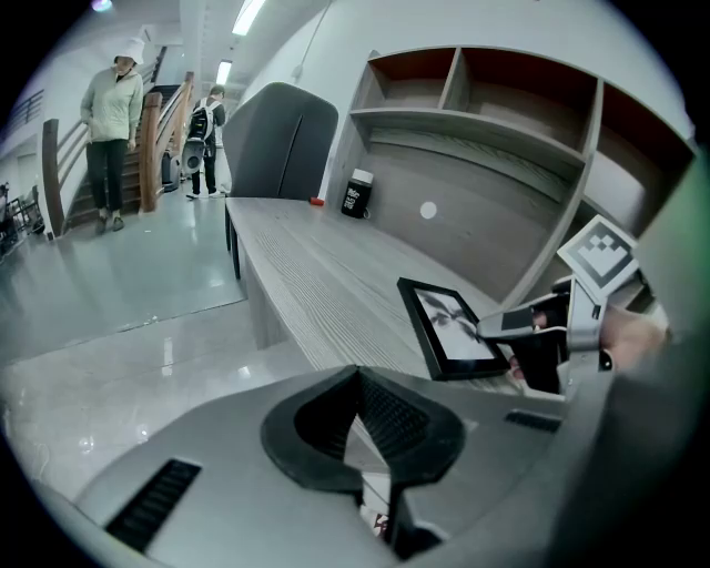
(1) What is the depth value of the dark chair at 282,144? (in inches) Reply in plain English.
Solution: From the viewpoint of this photo, the dark chair at 282,144 is 17.9 inches away.
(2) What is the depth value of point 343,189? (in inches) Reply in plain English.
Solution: From the viewpoint of this photo, point 343,189 is 21.7 inches away.
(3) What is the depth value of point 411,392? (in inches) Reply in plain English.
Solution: From the viewpoint of this photo, point 411,392 is 2.7 inches away.
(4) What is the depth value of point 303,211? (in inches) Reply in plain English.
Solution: From the viewpoint of this photo, point 303,211 is 18.0 inches away.
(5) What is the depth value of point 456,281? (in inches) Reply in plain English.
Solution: From the viewpoint of this photo, point 456,281 is 13.9 inches away.
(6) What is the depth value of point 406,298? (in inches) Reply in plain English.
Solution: From the viewpoint of this photo, point 406,298 is 8.5 inches away.
